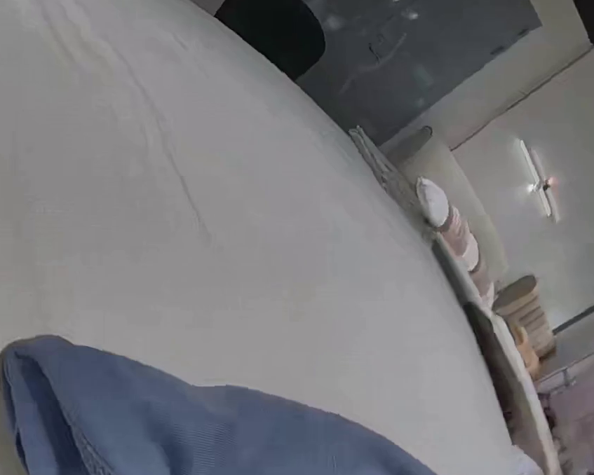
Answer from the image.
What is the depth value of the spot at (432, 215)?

Estimated at 2876 millimetres.

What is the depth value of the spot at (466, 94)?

Estimated at 2975 millimetres.

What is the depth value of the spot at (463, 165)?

Estimated at 3333 millimetres.

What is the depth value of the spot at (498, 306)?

Estimated at 4296 millimetres.

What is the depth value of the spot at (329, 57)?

Estimated at 2701 millimetres.

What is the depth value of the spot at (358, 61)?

Estimated at 2746 millimetres.

